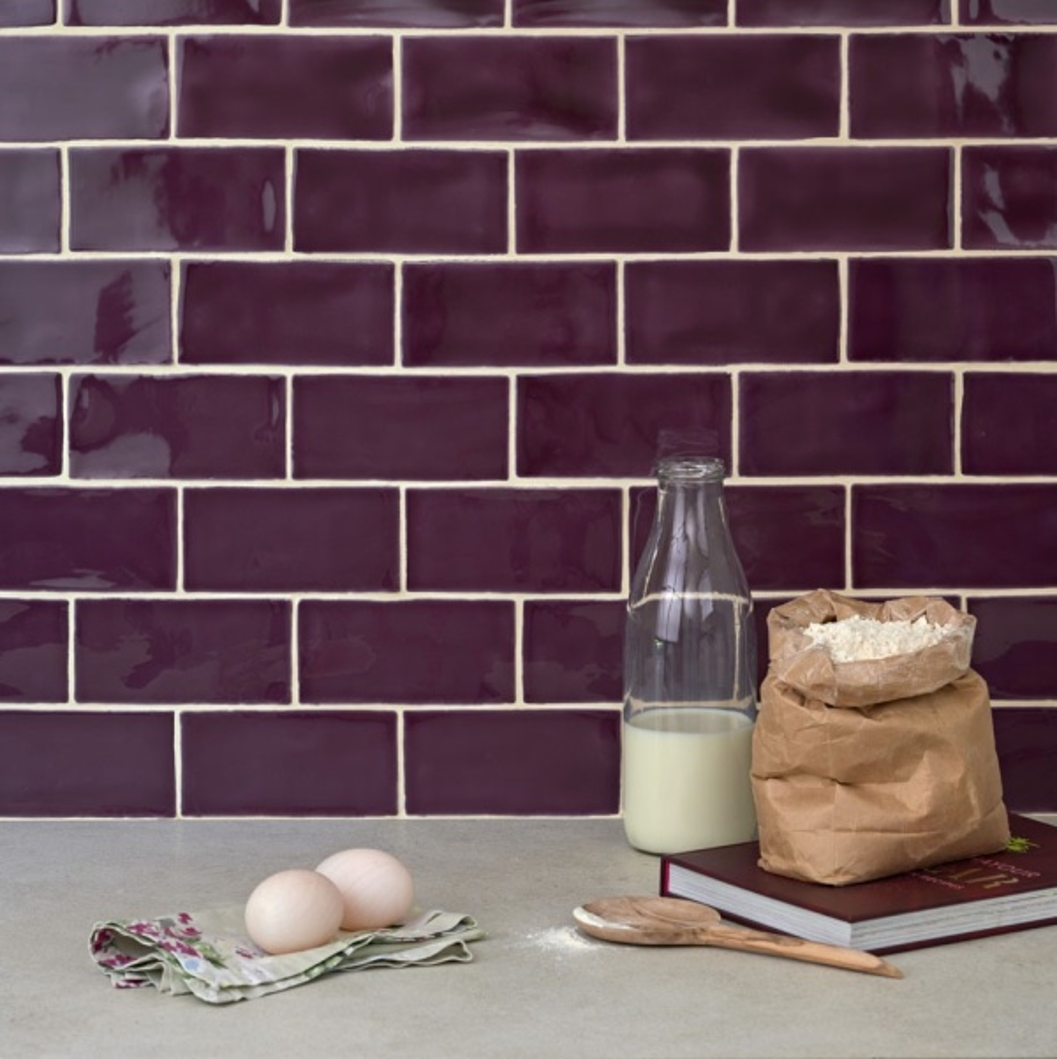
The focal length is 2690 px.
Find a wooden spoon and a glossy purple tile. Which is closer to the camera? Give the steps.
Wooden spoon: at (707, 933), depth ≈ 159.2 cm
Glossy purple tile: at (289, 763), depth ≈ 194.2 cm
Depths: 159.2 < 194.2
Closer: wooden spoon
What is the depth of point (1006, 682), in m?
1.933
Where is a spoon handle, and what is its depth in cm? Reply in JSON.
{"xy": [797, 948], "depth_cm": 155.6}
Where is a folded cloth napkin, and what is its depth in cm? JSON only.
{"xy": [259, 973], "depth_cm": 153.3}
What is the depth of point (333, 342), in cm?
192.5
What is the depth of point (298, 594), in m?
1.934
